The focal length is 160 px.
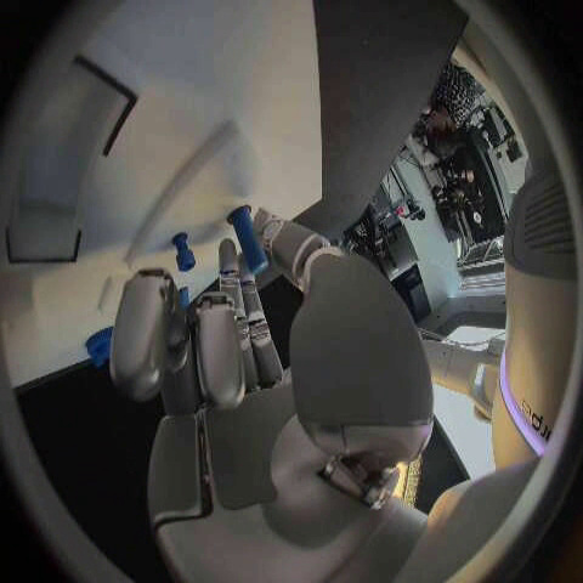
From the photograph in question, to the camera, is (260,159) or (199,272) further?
(199,272)

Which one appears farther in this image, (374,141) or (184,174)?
(374,141)

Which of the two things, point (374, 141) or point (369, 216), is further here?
point (369, 216)

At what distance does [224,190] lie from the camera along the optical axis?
9.9cm

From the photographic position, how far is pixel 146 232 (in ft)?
0.259

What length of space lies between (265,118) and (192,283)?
0.186 m

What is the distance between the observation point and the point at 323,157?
13.3 centimetres

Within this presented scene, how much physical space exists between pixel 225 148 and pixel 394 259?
1.491 m

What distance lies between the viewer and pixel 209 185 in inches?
3.41

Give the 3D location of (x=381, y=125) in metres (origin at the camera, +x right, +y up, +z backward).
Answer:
(0.101, 0.142, -0.125)

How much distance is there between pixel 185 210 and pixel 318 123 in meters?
0.103

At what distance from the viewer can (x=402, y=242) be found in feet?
3.922

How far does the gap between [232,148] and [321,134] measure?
0.071 meters

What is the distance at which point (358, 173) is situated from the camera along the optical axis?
206 mm

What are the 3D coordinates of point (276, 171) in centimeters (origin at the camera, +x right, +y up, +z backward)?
(-0.9, 7.5, -11.7)

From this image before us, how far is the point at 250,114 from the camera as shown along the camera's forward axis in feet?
0.212

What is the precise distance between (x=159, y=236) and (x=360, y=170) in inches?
9.78

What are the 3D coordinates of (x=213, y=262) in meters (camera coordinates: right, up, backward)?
(-0.091, 0.026, -0.186)

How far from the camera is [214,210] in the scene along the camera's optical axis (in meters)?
0.109

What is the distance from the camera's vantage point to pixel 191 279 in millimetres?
185

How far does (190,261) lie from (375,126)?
202mm

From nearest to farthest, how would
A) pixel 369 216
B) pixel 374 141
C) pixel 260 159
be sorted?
1. pixel 260 159
2. pixel 374 141
3. pixel 369 216

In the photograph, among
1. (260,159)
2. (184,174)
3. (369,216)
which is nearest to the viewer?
(184,174)
